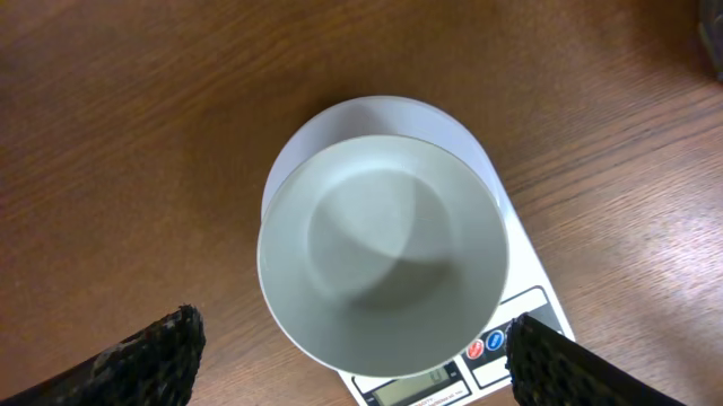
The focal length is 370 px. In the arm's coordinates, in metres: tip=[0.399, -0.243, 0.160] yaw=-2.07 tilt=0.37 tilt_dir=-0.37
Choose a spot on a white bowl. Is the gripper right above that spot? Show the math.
White bowl: at (382, 258)
Where the gripper would land: (371, 242)
Error right in the image ≈ 0.007 m
Error up in the image ≈ -0.010 m
Image right, in the arm's axes = (cos(yaw), sin(yaw)) = (cos(-2.07), sin(-2.07)) = (-0.479, -0.878)
Image up, in the arm's axes = (-sin(yaw), cos(yaw)) = (0.878, -0.479)
Move = error right × image right + error up × image up = 0.007 × (-0.479, -0.878) + (-0.010) × (0.878, -0.479) = (-0.012, -0.001) m
New position = tip + move = (0.399, -0.243) + (-0.012, -0.001) = (0.387, -0.244) m
Length of the move = √((-0.012)² + (-0.001)²) = 0.012 m
Lined up (within 0.02 m)? 0.012 < 0.02, so yes
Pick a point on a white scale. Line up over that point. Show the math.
White scale: at (377, 114)
Where the gripper would land: (371, 242)
Error right in the image ≈ 0.004 m
Error up in the image ≈ 0.075 m
Image right, in the arm's axes = (cos(yaw), sin(yaw)) = (cos(-2.07), sin(-2.07)) = (-0.479, -0.878)
Image up, in the arm's axes = (-sin(yaw), cos(yaw)) = (0.878, -0.479)
Move = error right × image right + error up × image up = 0.004 × (-0.479, -0.878) + 0.075 × (0.878, -0.479) = (0.064, -0.039) m
New position = tip + move = (0.399, -0.243) + (0.064, -0.039) = (0.463, -0.282) m
Length of the move = √(0.064² + (-0.039)²) = 0.075 m
Lined up already (within 0.02 m)? 0.075 ≥ 0.02, so no
